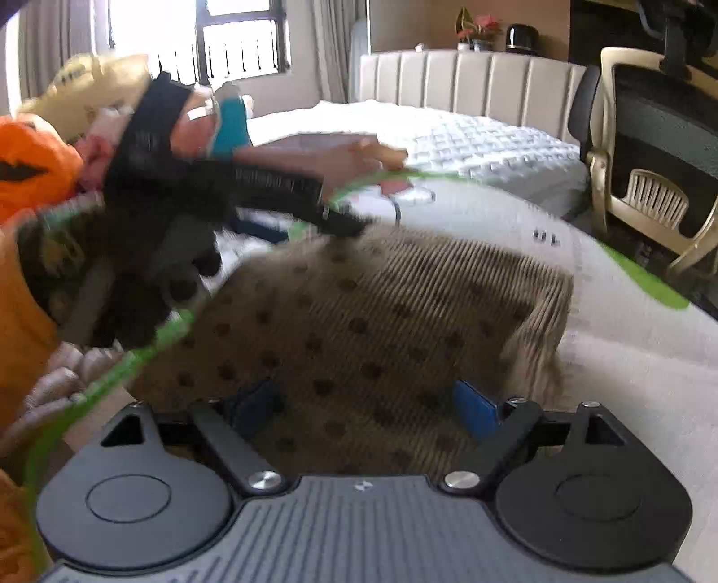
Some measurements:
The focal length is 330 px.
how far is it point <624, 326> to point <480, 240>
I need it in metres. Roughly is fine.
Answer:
0.16 m.
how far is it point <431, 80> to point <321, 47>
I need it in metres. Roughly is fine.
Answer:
1.37 m.
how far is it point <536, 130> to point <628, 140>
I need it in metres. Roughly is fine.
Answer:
0.47 m.
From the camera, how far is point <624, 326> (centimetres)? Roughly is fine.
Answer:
22 cm.
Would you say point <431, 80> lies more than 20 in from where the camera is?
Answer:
Yes.
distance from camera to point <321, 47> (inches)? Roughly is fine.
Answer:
82 in.
